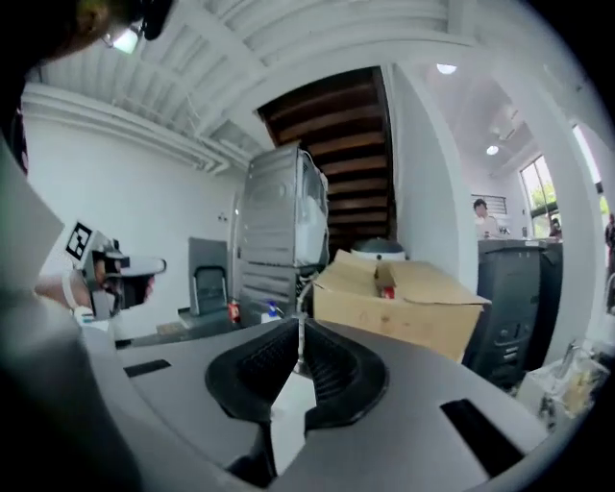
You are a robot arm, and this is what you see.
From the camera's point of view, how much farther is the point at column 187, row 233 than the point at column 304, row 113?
The gap is 0.55 m.
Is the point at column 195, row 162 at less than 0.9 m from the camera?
No.
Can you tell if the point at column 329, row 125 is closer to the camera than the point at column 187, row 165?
Yes.
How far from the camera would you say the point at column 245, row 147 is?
It's 1.87 m away.
